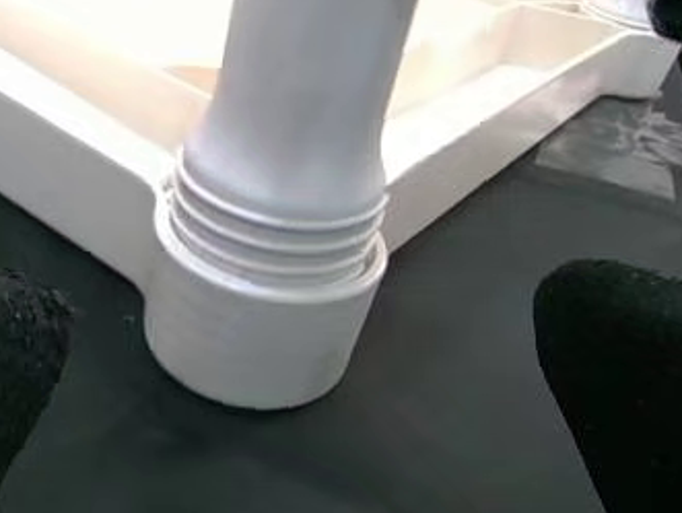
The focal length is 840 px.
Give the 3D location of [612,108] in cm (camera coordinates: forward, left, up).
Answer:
(50.4, -15.4, 8.6)

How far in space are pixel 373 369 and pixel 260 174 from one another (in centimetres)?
9.7

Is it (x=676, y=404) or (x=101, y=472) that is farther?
(x=101, y=472)

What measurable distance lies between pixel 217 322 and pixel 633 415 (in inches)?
4.99

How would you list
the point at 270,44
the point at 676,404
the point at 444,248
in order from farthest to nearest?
the point at 444,248
the point at 270,44
the point at 676,404

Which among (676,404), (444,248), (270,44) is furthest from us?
(444,248)

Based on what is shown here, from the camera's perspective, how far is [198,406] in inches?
9.00

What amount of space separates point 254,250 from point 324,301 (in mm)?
22

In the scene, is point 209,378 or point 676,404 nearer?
point 676,404

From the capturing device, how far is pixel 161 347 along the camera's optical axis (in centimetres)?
21.9

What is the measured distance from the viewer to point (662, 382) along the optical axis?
8.5 cm

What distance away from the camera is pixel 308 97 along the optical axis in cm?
17.6

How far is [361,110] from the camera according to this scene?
0.597 feet

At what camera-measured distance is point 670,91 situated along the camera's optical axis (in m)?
0.55

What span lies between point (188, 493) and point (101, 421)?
0.098ft

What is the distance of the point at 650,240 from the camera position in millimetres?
380

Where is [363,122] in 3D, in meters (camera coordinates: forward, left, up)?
(0.185, -0.004, 0.029)

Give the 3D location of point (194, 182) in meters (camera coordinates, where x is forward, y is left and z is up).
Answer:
(0.192, 0.034, 0.017)

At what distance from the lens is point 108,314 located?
0.24 m

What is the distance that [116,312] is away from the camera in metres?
0.24

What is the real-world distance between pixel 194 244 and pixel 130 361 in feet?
0.18

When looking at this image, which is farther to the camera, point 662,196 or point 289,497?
point 662,196

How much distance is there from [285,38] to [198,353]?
3.32 inches
